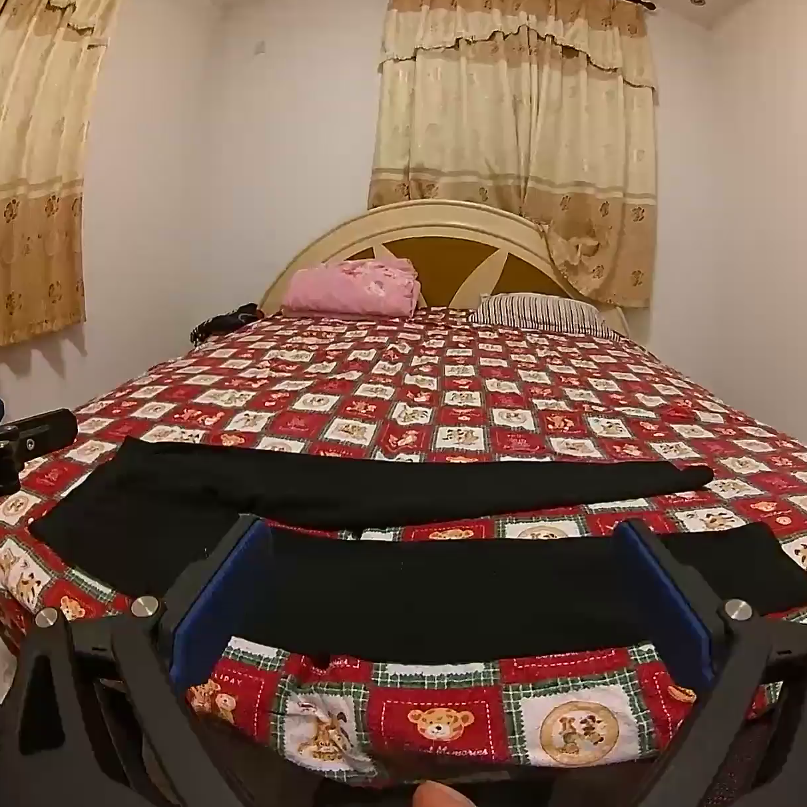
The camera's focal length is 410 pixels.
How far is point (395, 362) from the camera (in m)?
1.04
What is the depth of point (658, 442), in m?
0.65
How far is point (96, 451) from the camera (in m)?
0.49
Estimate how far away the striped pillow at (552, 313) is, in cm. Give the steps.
Real size ≈ 52.9 cm
Edges: (479, 305), (603, 319)
Size in the image = sqrt((603 - 479)^2 + (319 - 305)^2) = 125 px
Distance = focal length * real size / size in the image = 410 * 52.9 / 125 = 173.5 cm
